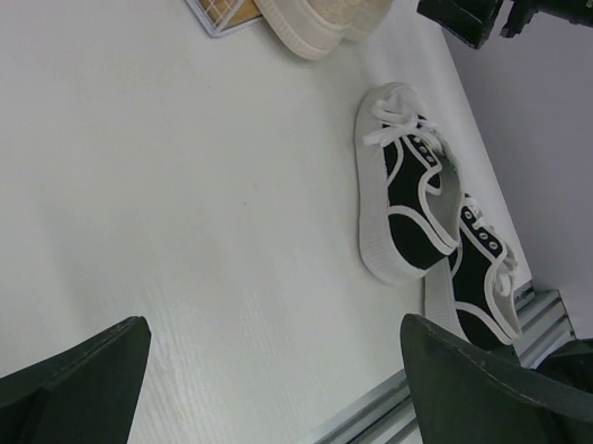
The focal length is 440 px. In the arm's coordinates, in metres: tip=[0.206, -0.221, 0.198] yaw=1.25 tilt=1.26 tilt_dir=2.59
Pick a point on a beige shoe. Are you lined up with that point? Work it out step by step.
Beige shoe: at (311, 27)
Going straight down, the gripper lands at: (115, 369)
Offset right in the picture ≈ 0.131 m
Offset up in the picture ≈ 0.324 m
Picture right, in the arm's axes = (cos(yaw), sin(yaw)) = (cos(1.25), sin(1.25)) = (0.315, 0.949)
Picture up, in the arm's axes = (-sin(yaw), cos(yaw)) = (-0.949, 0.315)
Move = offset right · picture right + offset up · picture up = 0.131 · (0.315, 0.949) + 0.324 · (-0.949, 0.315) = (-0.266, 0.226) m
Target = tip + move = (0.206, -0.221) + (-0.266, 0.226) = (-0.060, 0.005) m
Length of the move = √((-0.266)² + 0.226²) = 0.349 m
Lined up (within 0.02 m)? 0.349 ≥ 0.02, so no
